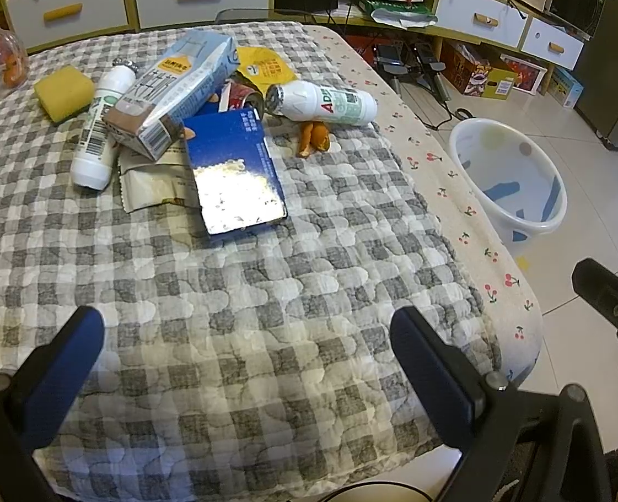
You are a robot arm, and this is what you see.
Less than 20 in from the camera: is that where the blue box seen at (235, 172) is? yes
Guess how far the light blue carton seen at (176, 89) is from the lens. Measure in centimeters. Approximately 21.0 cm.
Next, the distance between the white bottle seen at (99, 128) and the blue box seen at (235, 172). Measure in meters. 0.120 m or so.
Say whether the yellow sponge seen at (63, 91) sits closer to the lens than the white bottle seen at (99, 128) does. no
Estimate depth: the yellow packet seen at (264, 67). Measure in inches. Its depth is about 13.6 in.
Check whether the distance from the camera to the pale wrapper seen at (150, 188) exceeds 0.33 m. no
